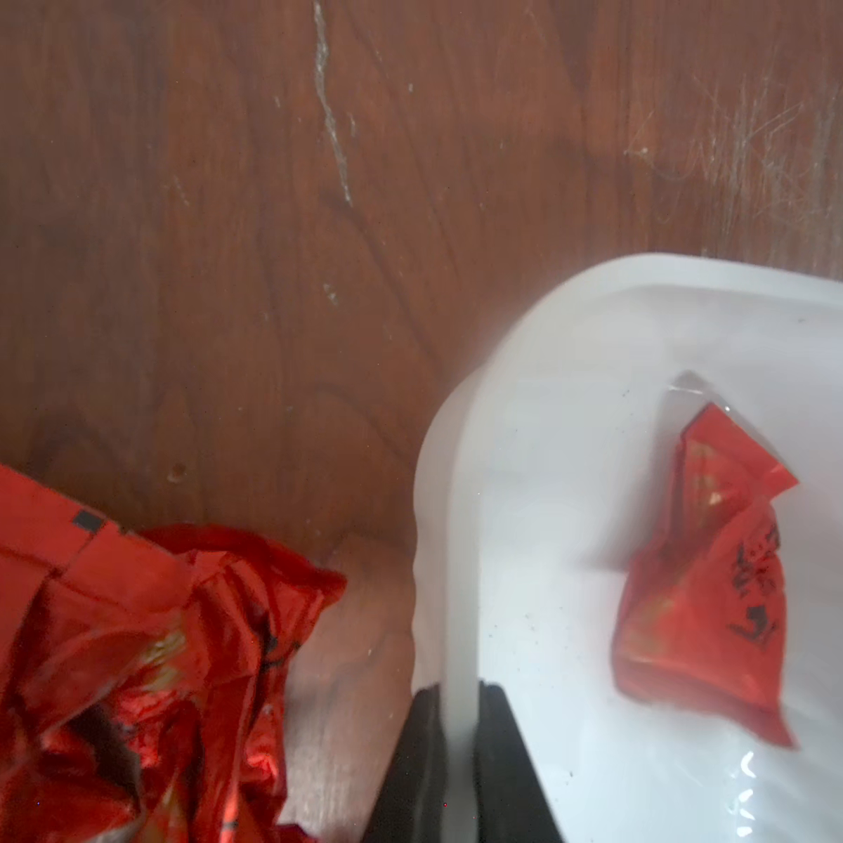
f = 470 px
Q1. In which direction and by how much should the end effector translate sideways to align with the red bag at (699, 636), in cm? Format: JSON Count right as positive.
A1. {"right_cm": 8.0}

Q2. Is the red bag at (699, 636) still farther away than 9 cm along the line the tool tip is pointing? Format: JSON
A2. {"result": false}

